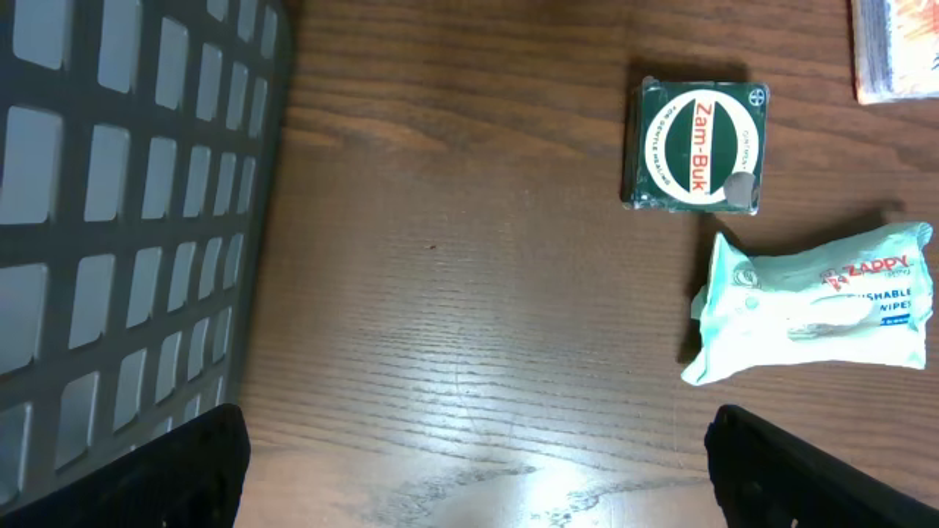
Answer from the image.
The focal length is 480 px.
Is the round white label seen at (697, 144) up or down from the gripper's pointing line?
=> Up
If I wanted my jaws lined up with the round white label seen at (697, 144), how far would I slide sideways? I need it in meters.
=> Right 0.110 m
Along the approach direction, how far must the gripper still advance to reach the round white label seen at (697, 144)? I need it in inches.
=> Approx. 6.4 in
